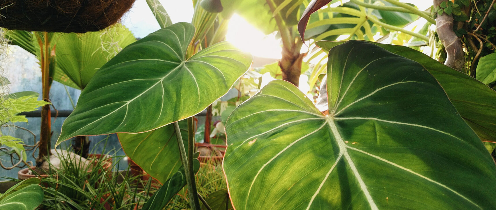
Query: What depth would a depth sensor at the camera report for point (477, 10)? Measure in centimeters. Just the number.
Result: 147
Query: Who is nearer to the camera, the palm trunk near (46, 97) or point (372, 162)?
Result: point (372, 162)
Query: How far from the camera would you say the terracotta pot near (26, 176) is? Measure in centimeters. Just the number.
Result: 221
